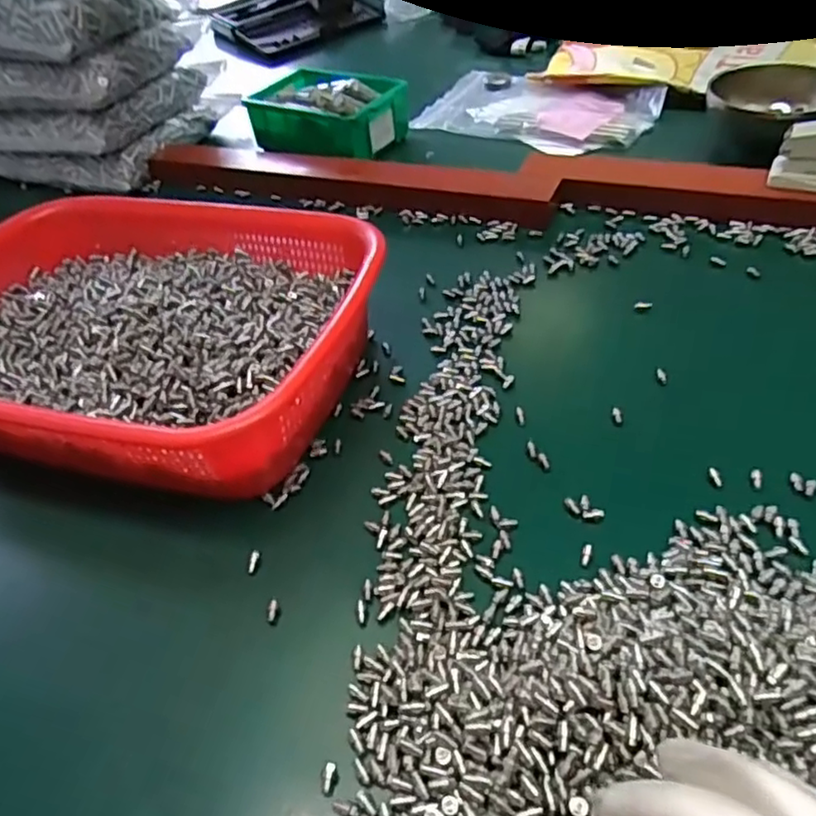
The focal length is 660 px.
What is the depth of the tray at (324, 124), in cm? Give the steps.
Endpoints: (244, 106), (407, 119)
Physical span ≈ 16.8 cm
Span in the image = √((407 - 244)² + (119 - 106)²) = 164 px
Distance from the camera = focal length · physical span / span in the image = 660 · 16.8 / 164 = 67.6 cm
